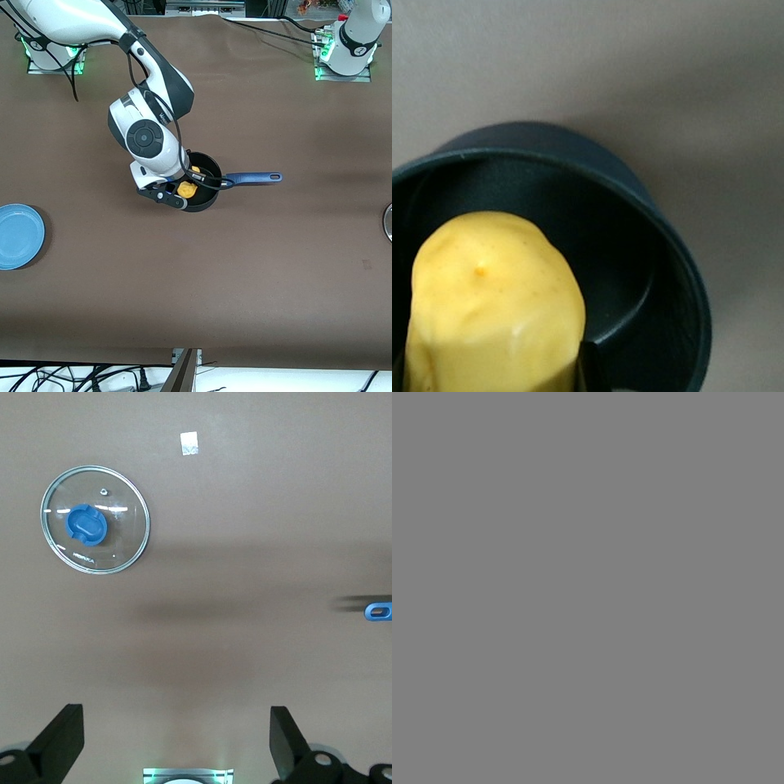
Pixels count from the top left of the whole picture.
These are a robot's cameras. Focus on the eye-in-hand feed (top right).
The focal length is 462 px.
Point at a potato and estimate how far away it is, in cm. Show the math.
Position in the image: (487, 349)
Endpoints: (407, 340), (577, 357)
Size in the image = √((577 - 407)² + (357 - 340)²) = 171 px
True size ≈ 5.3 cm
Depth = focal length · true size / size in the image = 462 · 5.3 / 171 = 14.3 cm
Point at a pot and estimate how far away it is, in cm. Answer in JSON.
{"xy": [641, 255], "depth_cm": 26.6}
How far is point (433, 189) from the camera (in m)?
0.268
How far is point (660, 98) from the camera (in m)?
0.239
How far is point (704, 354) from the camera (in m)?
0.189
